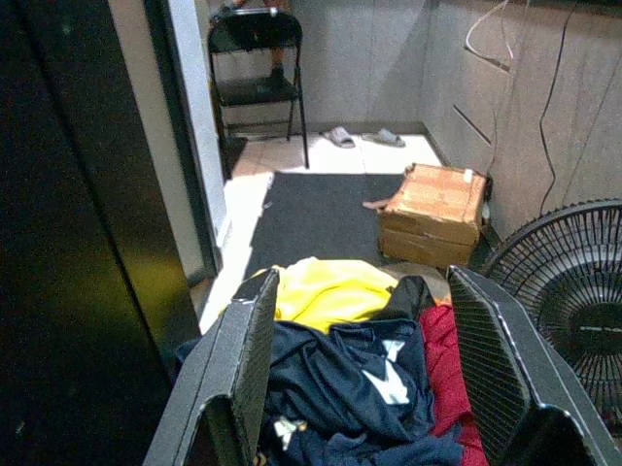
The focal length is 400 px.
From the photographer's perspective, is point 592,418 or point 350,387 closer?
point 592,418

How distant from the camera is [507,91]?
130.4 centimetres

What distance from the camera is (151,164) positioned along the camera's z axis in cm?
36.8

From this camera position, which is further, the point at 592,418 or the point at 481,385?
the point at 481,385

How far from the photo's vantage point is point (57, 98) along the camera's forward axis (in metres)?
0.24

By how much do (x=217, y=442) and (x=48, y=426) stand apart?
8.75 inches

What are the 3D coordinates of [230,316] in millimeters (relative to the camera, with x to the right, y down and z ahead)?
(-18, 18, 84)

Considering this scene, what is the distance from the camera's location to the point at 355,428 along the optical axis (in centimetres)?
36.5

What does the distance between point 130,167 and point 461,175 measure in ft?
4.30

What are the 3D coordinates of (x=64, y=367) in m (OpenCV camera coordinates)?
(-0.155, 0.084, 0.246)

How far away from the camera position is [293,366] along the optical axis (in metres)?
0.39

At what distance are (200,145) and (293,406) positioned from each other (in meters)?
0.93

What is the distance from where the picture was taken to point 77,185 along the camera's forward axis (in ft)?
0.85

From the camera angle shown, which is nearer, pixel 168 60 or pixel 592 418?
pixel 592 418

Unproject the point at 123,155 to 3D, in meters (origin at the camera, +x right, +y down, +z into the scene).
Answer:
(-0.155, -0.062, 0.320)

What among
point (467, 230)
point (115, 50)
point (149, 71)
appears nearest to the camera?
point (115, 50)

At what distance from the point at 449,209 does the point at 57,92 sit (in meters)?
1.20

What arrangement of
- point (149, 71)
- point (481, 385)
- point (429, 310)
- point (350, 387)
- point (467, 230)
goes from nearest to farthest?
point (481, 385)
point (350, 387)
point (429, 310)
point (149, 71)
point (467, 230)

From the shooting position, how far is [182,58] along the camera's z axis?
3.340 feet

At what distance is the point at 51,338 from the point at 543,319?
1.878ft

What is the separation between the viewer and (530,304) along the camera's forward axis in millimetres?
551

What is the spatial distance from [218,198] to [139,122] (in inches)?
39.67

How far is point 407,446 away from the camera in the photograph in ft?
1.15
